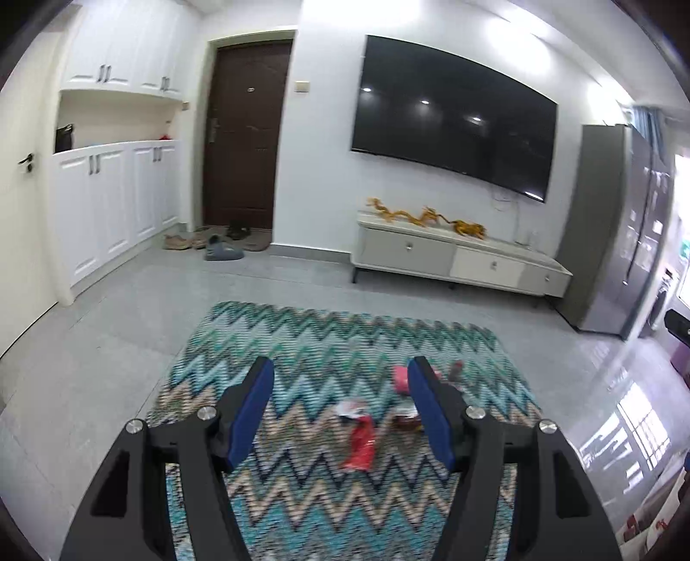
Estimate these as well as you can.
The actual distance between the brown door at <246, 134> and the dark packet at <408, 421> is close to 8.3 feet.
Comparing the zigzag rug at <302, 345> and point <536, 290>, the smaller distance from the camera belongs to the zigzag rug at <302, 345>.
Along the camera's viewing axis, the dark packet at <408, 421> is 1.0 feet out.
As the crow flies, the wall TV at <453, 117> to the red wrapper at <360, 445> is 6.0 feet.
